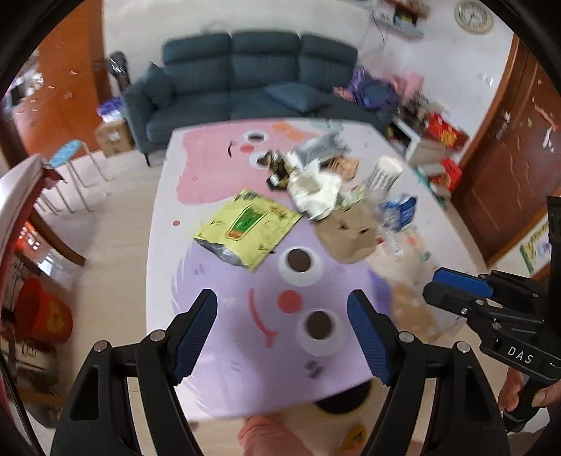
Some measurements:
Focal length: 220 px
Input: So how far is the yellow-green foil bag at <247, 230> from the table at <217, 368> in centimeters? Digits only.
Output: 19.2
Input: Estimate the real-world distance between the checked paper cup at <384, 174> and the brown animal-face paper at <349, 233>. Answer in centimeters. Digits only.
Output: 15.1
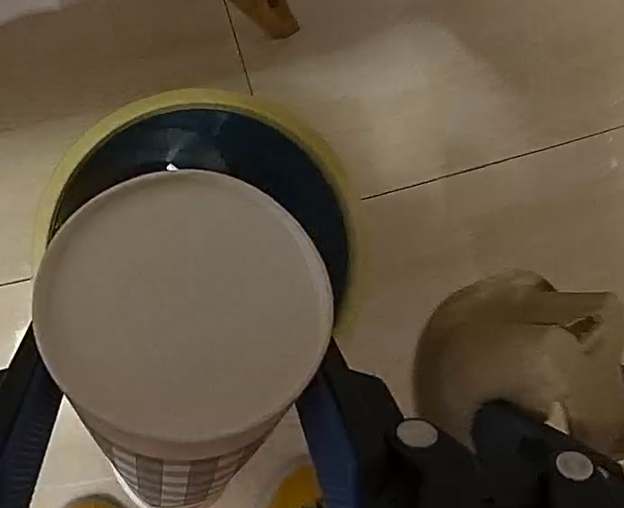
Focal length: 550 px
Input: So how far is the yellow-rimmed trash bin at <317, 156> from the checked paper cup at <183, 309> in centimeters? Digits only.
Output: 29.7
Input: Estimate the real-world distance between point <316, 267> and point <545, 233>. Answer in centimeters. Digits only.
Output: 68.5
